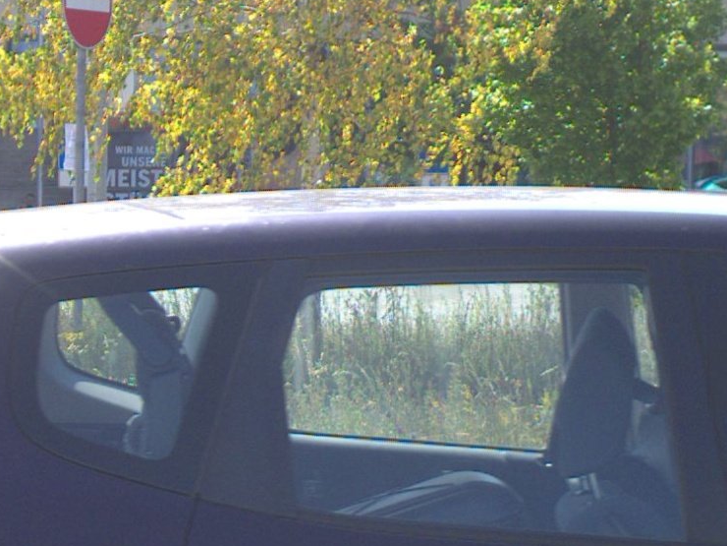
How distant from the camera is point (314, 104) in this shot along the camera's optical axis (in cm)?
2252

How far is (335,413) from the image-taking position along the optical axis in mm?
5183

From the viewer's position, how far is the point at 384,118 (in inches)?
907

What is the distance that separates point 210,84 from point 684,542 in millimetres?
16872

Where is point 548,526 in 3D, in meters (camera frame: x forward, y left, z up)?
(6.60, -0.36, -0.49)

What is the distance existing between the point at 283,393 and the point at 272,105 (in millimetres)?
17654

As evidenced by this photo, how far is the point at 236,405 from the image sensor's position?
5.44m

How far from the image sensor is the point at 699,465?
6.12 meters

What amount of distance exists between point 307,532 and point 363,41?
17883mm

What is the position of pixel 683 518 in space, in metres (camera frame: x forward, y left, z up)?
(6.52, -0.62, -0.47)

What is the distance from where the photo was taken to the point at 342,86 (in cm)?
2259

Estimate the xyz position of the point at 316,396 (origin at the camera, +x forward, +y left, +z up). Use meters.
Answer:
(6.00, 0.08, -0.22)

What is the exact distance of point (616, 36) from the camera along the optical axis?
92.8 feet

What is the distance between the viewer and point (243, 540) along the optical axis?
5.45m

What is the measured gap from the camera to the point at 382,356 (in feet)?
18.1
